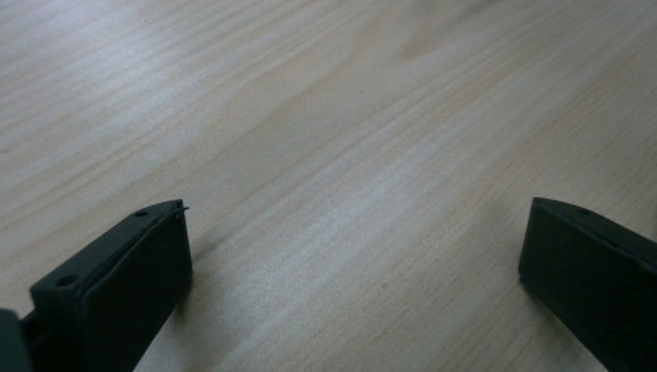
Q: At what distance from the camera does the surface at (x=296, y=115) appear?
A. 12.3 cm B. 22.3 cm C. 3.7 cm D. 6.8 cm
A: A
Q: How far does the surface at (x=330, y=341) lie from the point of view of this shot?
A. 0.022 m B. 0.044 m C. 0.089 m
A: C
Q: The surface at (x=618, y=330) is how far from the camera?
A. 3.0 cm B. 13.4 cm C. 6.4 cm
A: C
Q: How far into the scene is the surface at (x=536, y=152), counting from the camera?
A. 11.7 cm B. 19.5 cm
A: A
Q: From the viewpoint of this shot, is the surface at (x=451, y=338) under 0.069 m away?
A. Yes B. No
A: B
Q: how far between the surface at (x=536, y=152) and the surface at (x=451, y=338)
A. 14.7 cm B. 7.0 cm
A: B
